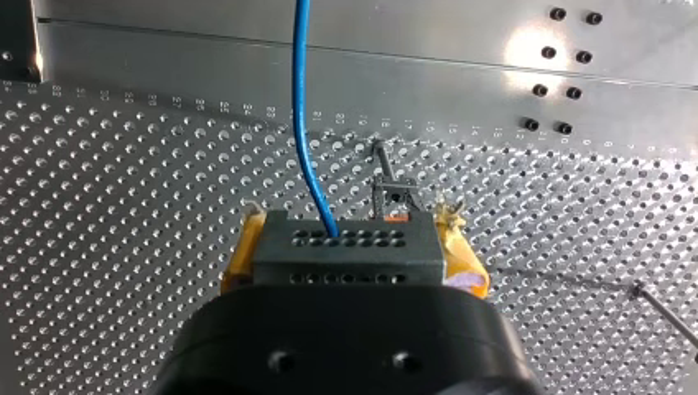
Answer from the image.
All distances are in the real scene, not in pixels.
line length the point at [142, 295] to the point at [321, 106]	24.5 cm
the point at [275, 111] to the point at [544, 211] straight line	27.5 cm
the point at [544, 211] depth from viewpoint	48.5 cm
the point at [142, 295] distance from lens	47.0 cm
the point at [157, 201] observed depth	48.4 cm
depth to the point at [321, 106]	45.0 cm
